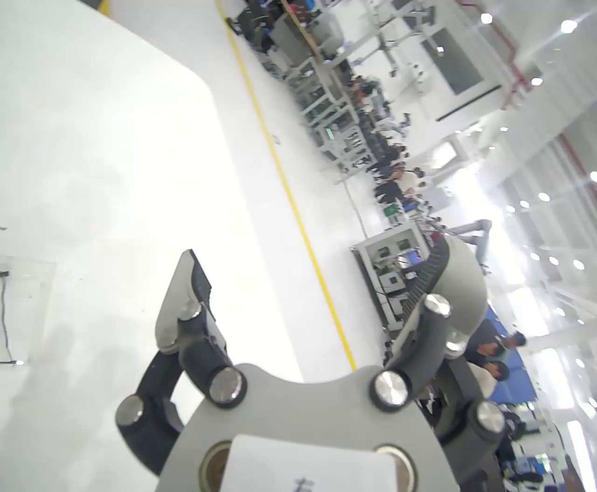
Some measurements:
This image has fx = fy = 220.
Which is the far one, the point at <201, 44> or the point at <506, 128>?
Answer: The point at <506, 128>
Which is the far one, the point at <511, 97> or the point at <337, 250>?
Answer: The point at <511, 97>
Give me the range from the camera to the point at <170, 29>.
Answer: 1.72 metres
What is the distance between the camera and the point at <525, 460>?
Answer: 2.43 metres
What distance is the point at <489, 378> from the camera at?
Answer: 2.17 metres
